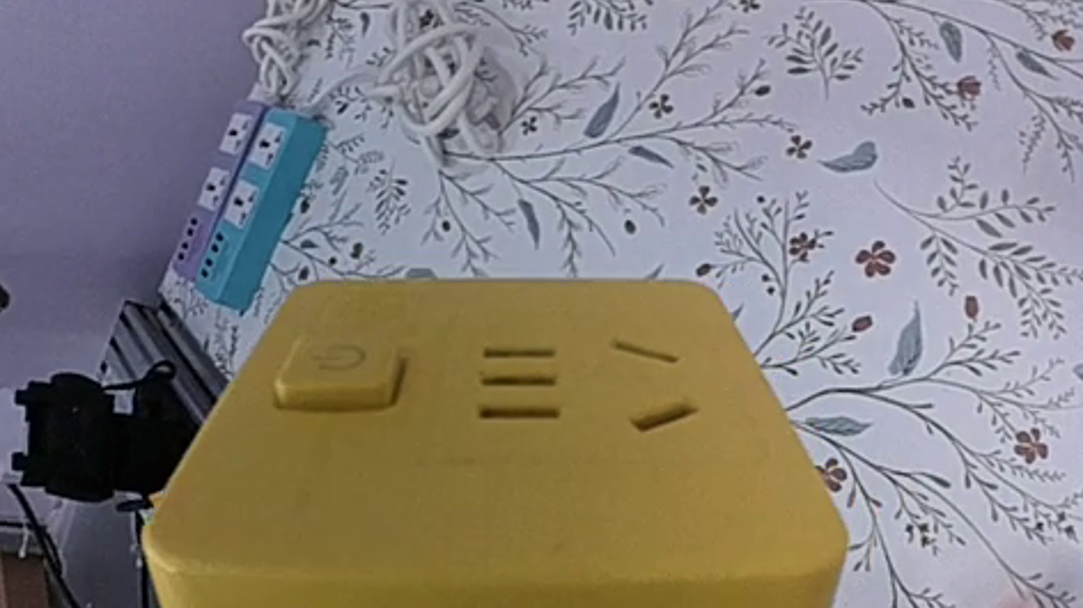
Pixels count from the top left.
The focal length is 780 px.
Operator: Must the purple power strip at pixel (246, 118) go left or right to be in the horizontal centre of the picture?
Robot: right
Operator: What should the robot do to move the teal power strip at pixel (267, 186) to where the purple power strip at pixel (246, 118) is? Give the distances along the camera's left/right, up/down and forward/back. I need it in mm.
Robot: left: 32 millimetres / up: 68 millimetres / forward: 39 millimetres
